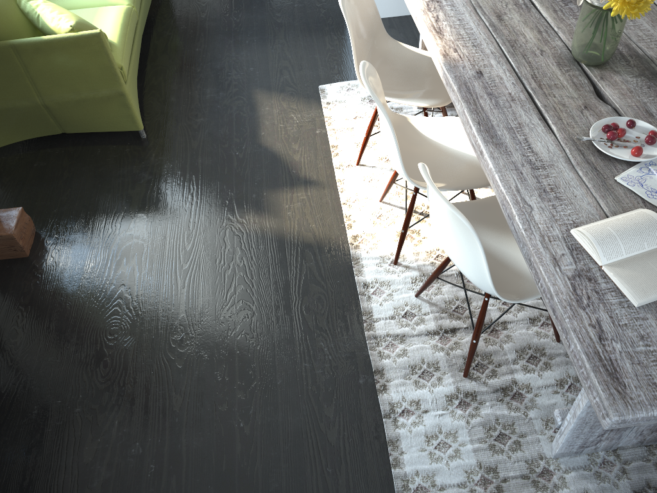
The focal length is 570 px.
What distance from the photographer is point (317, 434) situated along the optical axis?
1.93 metres

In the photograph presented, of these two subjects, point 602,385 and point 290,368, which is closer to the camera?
point 602,385

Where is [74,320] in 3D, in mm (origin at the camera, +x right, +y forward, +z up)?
(-1032, 2309, -298)

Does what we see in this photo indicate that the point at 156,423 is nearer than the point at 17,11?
Yes

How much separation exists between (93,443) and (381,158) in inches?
70.8

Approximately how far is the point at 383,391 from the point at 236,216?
1113 mm

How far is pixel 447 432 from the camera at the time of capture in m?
1.90

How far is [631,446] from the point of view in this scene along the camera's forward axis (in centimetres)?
184

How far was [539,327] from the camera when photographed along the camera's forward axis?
2.16 meters

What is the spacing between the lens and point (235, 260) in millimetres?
2475

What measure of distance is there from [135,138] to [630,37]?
7.85ft

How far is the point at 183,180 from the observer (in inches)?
112

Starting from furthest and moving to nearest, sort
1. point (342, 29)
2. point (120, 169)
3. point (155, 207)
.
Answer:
point (342, 29) → point (120, 169) → point (155, 207)

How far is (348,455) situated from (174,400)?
2.15 ft

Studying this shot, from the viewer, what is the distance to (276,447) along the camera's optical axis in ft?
6.26

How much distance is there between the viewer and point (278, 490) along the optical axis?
1.81 m

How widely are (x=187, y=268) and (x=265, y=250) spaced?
1.14ft

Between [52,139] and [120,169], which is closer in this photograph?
[120,169]

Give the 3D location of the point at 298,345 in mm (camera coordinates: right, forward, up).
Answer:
(-114, 2169, -378)

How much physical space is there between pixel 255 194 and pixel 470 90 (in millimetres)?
1233

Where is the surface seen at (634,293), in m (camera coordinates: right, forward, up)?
(0.68, 1.27, -0.11)

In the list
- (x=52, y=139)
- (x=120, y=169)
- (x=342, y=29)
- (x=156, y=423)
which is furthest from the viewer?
(x=342, y=29)

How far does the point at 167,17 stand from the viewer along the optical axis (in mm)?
4051
